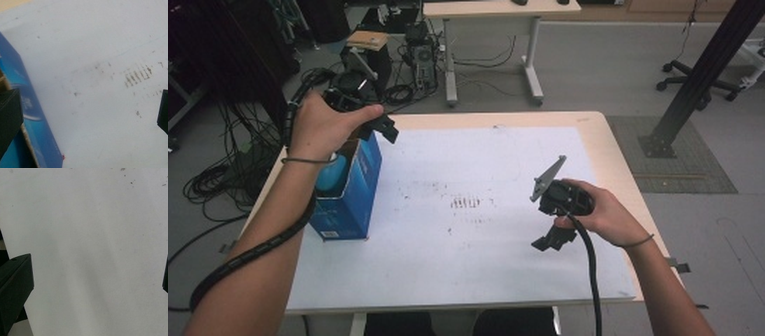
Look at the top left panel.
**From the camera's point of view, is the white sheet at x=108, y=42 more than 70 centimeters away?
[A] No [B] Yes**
A

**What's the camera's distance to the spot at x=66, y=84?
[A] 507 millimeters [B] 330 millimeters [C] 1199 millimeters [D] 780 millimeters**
B

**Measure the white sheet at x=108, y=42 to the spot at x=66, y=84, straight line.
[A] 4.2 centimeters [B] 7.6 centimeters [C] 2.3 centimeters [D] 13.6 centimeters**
D

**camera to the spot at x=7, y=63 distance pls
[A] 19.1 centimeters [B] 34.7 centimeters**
A

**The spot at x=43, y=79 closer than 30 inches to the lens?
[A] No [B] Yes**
B

